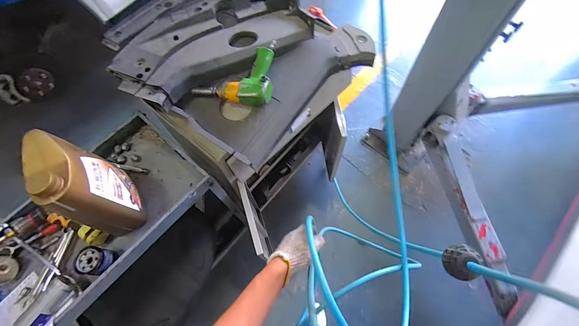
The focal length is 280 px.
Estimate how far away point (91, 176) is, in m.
0.661
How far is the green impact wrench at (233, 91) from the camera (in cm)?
88.5
